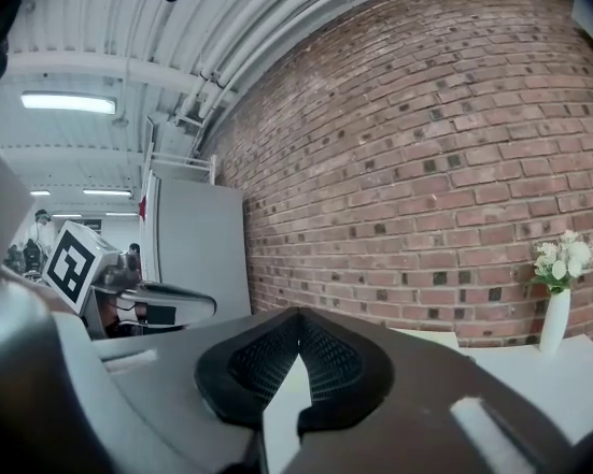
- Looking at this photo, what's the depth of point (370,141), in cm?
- Estimated at 52.1 centimetres.
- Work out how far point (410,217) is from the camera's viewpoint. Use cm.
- Roughly 45.3 centimetres from the viewpoint.
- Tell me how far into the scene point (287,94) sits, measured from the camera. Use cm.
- The camera is 81.1 centimetres from point (287,94).
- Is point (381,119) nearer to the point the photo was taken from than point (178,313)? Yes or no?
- No.
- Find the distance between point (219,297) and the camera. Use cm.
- Close to 84.3 centimetres.
